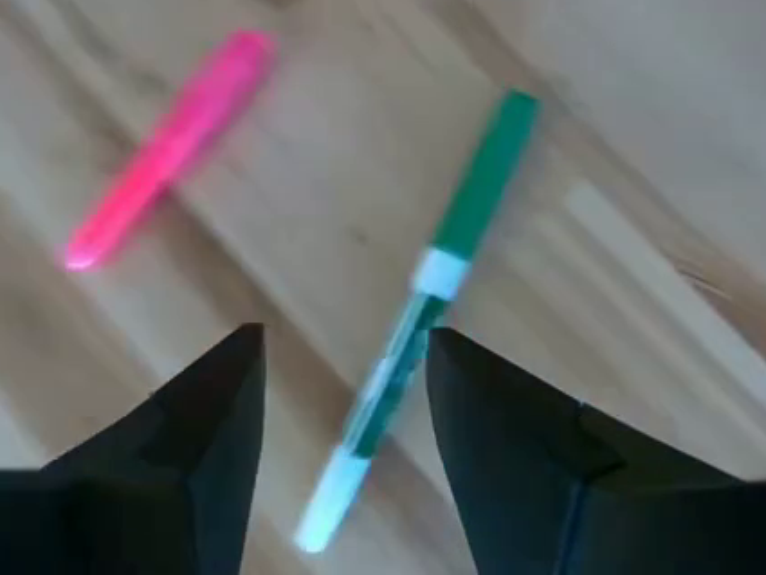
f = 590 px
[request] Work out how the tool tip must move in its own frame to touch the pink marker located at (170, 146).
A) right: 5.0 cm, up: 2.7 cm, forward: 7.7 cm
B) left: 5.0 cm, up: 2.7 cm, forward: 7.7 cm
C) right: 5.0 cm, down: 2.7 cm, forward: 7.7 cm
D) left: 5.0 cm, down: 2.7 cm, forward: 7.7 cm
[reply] B)
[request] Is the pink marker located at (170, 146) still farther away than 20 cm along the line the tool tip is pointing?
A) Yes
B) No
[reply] B)
